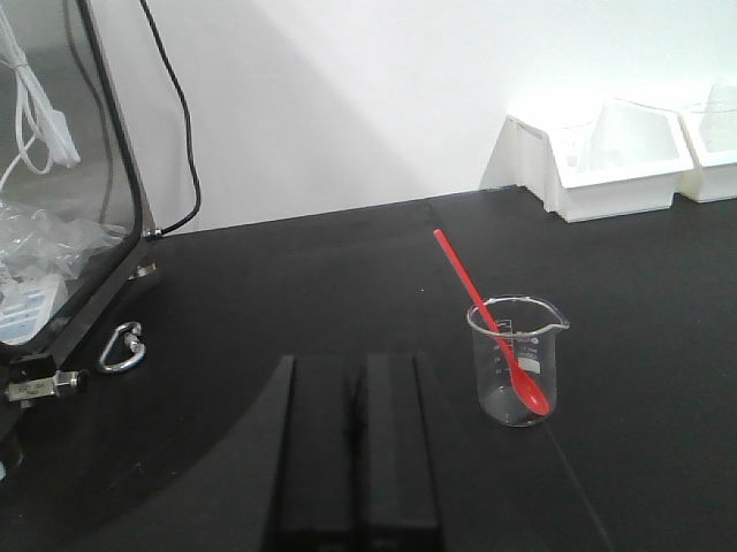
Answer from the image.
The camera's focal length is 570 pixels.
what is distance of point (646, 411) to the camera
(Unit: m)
Approximately 0.381 meters.
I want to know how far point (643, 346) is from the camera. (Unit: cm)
That's 45.1 centimeters.
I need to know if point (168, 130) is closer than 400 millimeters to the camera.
nope
